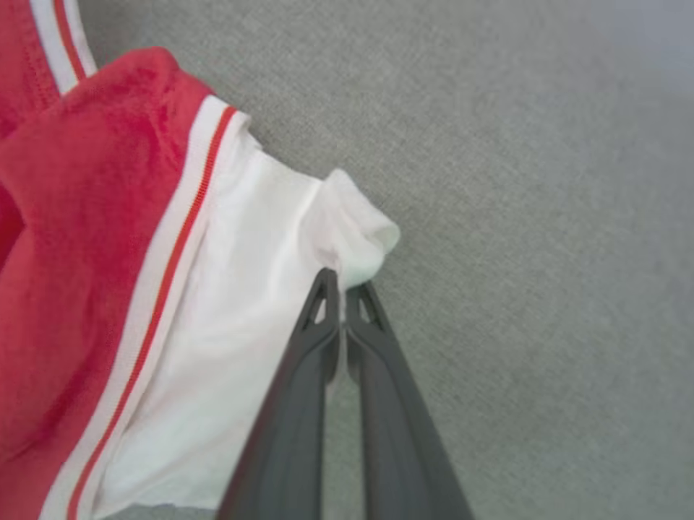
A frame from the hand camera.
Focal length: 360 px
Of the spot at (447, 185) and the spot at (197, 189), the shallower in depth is the spot at (197, 189).
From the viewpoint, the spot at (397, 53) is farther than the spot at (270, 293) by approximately 0.040 metres.
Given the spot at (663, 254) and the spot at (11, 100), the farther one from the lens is the spot at (663, 254).
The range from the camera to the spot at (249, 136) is 0.139 metres.
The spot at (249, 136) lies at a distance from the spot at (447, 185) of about 0.090 metres.
